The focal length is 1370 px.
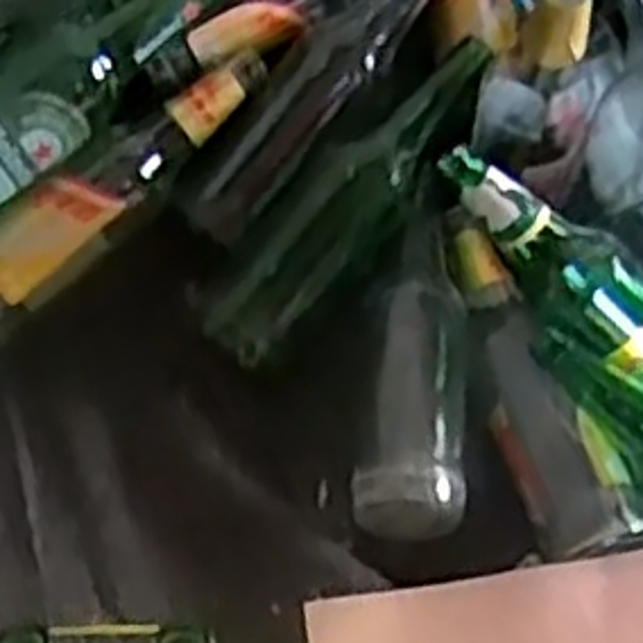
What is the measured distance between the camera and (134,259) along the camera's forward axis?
2.944ft

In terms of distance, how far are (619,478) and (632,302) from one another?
10.9 centimetres

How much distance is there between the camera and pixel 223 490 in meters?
0.837

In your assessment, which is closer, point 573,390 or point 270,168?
point 573,390

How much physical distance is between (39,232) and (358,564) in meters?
0.287

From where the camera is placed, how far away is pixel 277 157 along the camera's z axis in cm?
93.2

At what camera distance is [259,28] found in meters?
0.899

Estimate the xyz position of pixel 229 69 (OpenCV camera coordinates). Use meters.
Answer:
(-0.060, -0.163, 0.903)

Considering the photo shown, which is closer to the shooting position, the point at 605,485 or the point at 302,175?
the point at 605,485

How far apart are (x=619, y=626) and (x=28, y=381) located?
0.398 meters

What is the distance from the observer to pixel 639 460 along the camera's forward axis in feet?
2.729

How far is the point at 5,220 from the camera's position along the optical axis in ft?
2.817

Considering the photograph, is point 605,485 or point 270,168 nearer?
point 605,485

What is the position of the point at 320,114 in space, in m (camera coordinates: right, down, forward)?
(-0.001, -0.139, 0.940)

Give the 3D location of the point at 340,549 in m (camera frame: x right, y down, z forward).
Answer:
(0.012, 0.139, 0.832)

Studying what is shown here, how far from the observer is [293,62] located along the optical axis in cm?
91.6

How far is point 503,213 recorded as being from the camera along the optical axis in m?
0.826

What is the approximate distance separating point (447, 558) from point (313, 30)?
14.13 inches

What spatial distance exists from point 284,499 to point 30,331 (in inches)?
7.90

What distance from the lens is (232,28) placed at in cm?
90.1

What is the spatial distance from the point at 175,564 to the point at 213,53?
33.1cm
